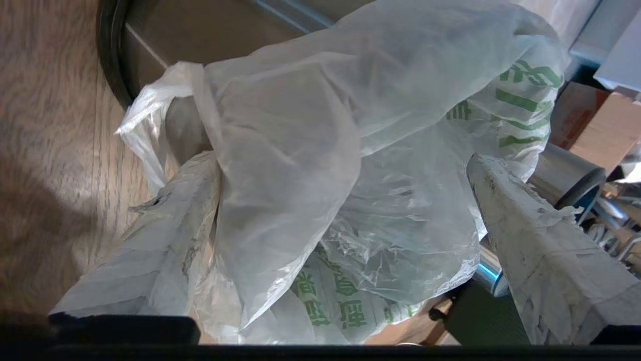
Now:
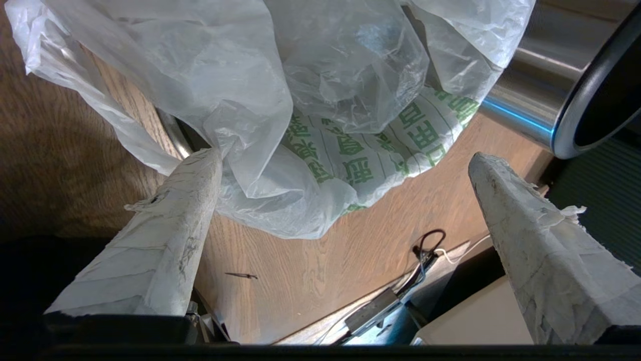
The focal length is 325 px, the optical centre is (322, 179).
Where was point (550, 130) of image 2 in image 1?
[496, 275]
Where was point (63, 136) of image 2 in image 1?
[24, 203]
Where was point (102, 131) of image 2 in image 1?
[73, 203]
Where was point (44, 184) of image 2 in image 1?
out of view
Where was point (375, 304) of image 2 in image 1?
out of view
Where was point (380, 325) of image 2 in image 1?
out of view
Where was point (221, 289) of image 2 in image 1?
out of view
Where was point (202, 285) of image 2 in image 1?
out of view
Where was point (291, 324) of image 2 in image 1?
out of view
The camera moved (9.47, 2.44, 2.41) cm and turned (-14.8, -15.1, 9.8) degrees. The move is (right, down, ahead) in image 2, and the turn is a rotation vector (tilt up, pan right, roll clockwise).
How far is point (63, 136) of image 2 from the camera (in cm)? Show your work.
In image 1: (24, 203)
Lens distortion: small
Corrected for the turn = (24, 203) rotated by (14.8, 15.1, -9.8) degrees = (154, 157)
Shift in x = 154 - 63 = 91 px
Pixels from centre = 154 - 322 = -168 px
Depth = (focal length * move right - pixels from centre * move ahead) / shift = (325 * 9.47 - (-168) * 2.41) / 91 = (3077.75 - (-404.88)) / 91 = 3482.63 / 91 = 38.3 cm
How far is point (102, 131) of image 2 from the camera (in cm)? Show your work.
In image 1: (73, 203)
Lens distortion: small
Corrected for the turn = (73, 203) rotated by (14.8, 15.1, -9.8) degrees = (188, 151)
Shift in x = 188 - 102 = 86 px
Pixels from centre = 188 - 322 = -134 px
Depth = (focal length * move right - pixels from centre * move ahead) / shift = (325 * 9.47 - (-134) * 2.41) / 86 = (3077.75 - (-322.94)) / 86 = 3400.69 / 86 = 39.5 cm
